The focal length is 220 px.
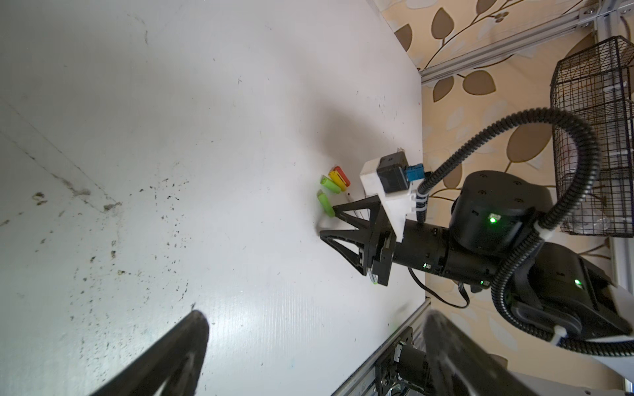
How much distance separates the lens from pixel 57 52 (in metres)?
0.141

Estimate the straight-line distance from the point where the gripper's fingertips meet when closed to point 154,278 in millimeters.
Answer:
152

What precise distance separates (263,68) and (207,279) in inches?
8.84

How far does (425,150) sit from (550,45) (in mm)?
391

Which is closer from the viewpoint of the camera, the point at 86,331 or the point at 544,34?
the point at 86,331

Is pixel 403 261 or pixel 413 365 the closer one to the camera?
pixel 403 261

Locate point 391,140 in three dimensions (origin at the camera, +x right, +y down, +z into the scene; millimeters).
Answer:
(186, -133, 546)

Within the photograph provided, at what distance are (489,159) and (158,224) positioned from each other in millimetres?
835

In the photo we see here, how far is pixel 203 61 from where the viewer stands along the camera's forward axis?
210 mm

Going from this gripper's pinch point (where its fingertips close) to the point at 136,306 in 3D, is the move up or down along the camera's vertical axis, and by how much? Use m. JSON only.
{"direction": "down", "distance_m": 0.026}

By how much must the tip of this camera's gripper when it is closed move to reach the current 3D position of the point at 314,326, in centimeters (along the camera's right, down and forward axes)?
(-0.2, 11.9, 21.8)

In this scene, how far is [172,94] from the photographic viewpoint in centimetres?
18.9

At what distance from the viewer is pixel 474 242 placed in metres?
0.223

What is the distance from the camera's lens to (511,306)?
216 mm

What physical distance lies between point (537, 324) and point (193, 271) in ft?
1.042

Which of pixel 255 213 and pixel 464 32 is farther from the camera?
pixel 464 32

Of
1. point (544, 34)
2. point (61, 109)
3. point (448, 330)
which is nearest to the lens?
point (448, 330)

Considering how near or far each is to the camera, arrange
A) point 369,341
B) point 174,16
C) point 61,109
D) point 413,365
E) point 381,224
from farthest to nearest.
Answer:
1. point 413,365
2. point 369,341
3. point 381,224
4. point 174,16
5. point 61,109

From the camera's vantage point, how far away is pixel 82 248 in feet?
0.480

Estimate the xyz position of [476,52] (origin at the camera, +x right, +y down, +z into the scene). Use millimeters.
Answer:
(499, -423, 685)

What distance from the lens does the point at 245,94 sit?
0.796 feet

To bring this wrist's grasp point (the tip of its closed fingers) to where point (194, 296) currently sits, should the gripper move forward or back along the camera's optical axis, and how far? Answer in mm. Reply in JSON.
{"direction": "forward", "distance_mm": 102}

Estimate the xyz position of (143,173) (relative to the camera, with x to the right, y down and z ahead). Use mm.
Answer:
(-135, -18, 173)

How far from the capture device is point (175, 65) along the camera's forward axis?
0.192 meters

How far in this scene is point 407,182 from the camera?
9.17 inches

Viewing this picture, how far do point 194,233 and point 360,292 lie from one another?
31.7 centimetres

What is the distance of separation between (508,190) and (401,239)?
110mm
